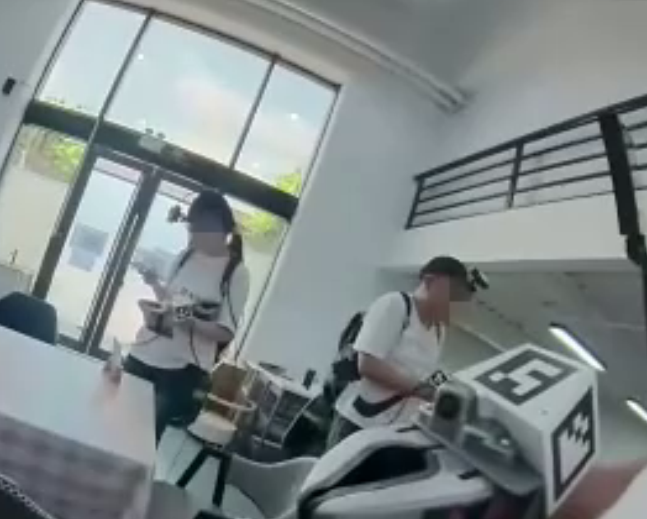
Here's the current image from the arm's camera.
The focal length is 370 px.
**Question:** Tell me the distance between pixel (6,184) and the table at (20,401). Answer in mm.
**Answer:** About 4287 mm

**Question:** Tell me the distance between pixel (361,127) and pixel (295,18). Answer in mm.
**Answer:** About 1515 mm

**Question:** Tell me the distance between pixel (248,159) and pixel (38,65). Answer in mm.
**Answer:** About 2803 mm

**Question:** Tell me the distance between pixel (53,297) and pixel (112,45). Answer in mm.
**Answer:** About 3312 mm

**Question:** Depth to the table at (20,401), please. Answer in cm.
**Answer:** About 59.3 cm

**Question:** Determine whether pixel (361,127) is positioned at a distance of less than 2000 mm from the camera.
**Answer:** No

